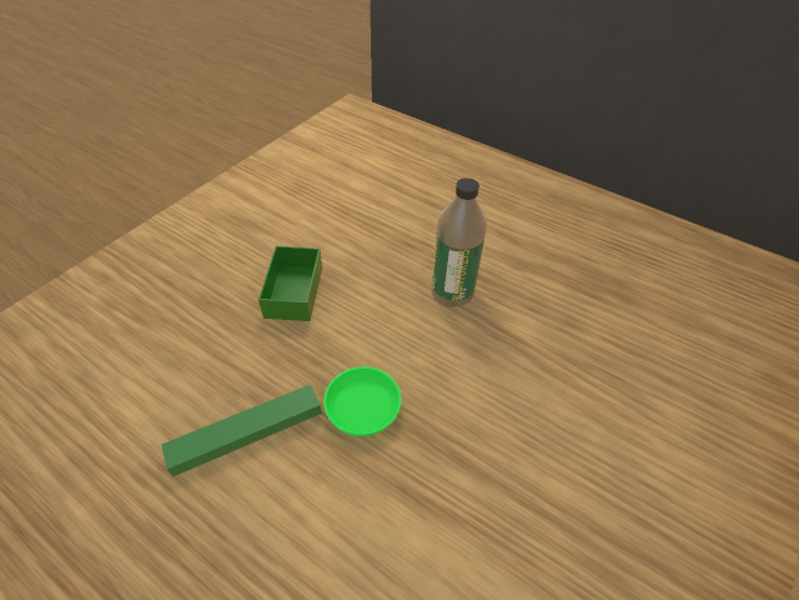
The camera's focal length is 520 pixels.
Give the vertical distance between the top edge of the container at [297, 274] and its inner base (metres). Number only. 0.041
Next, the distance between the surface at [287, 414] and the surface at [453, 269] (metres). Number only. 0.304
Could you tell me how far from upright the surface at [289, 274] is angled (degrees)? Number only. 90
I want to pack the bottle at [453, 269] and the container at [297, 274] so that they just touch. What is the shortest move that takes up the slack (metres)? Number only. 0.180
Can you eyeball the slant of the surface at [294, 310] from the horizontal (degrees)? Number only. 90
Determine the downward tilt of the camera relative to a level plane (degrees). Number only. 49
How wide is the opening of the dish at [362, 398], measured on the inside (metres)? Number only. 0.094
